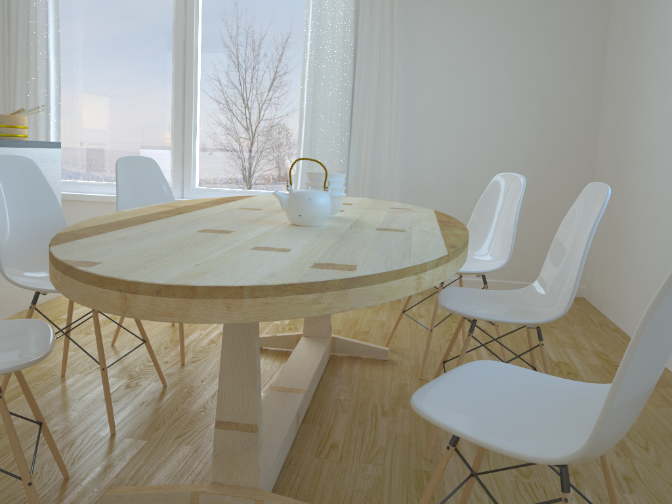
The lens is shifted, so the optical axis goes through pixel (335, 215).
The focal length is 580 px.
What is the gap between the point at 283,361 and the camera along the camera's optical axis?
104 inches

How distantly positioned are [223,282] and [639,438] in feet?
5.86

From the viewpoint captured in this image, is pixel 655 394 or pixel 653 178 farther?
pixel 653 178

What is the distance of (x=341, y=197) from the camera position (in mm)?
2089

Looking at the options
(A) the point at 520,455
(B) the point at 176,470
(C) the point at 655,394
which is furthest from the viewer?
(C) the point at 655,394

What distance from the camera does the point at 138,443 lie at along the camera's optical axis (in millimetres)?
1868

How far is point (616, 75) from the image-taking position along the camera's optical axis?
12.3ft

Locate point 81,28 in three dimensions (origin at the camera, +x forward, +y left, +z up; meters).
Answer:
(4.60, 2.02, 1.48)

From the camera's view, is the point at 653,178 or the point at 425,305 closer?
the point at 653,178

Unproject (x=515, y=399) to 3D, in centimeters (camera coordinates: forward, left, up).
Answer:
(124, -38, -39)

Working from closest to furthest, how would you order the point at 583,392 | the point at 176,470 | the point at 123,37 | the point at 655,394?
the point at 583,392 → the point at 176,470 → the point at 655,394 → the point at 123,37

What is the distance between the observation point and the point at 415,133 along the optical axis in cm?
423

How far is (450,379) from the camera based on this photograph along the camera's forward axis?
129cm

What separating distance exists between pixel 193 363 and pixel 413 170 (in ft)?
7.53

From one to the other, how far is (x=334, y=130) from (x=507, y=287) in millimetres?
1703

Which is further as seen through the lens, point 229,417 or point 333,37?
point 333,37

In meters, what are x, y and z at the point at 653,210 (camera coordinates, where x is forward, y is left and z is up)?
(3.06, -1.67, 0.02)

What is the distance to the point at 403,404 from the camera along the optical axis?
7.39 ft

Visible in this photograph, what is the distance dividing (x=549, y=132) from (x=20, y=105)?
4.00 meters

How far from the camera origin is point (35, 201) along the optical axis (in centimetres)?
218

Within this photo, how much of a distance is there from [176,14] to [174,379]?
307cm

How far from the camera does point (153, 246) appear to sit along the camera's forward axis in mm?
1330

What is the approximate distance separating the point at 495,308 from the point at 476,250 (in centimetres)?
87
